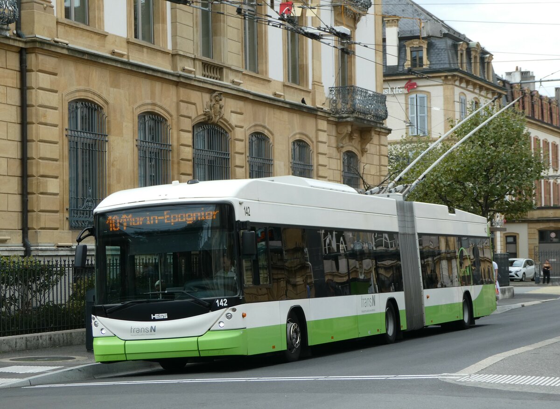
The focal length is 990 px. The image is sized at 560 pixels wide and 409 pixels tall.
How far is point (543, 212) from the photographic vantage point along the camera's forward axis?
69.8 metres

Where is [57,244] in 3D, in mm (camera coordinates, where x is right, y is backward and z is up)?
(-4746, -21031, -845)

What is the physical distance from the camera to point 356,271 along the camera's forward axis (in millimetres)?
17469

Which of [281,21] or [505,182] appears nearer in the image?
[281,21]

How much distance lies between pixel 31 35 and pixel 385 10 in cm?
4629

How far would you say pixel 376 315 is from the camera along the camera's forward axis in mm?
18125

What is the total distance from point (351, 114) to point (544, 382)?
2231cm

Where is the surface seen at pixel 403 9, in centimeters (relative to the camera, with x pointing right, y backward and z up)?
(805, -6419, 1271)

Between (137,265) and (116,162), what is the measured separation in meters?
9.84

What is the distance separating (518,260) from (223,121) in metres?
36.2

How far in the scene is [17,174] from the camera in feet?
67.7

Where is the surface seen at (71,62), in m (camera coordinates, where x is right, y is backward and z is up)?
(-4.63, -21.88, 3.15)

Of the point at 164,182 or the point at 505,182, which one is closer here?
the point at 164,182

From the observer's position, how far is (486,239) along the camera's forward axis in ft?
82.2

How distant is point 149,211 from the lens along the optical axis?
45.4 ft

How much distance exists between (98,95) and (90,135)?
0.95 m

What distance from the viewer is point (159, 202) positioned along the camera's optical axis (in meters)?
13.8

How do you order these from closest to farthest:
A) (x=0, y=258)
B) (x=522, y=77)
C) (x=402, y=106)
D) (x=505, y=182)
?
(x=0, y=258) < (x=505, y=182) < (x=402, y=106) < (x=522, y=77)

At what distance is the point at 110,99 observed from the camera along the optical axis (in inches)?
908

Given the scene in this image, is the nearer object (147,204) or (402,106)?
(147,204)

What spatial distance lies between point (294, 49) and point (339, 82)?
284 cm

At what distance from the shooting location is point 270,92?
2945cm

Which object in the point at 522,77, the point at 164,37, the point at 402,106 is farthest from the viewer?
the point at 522,77
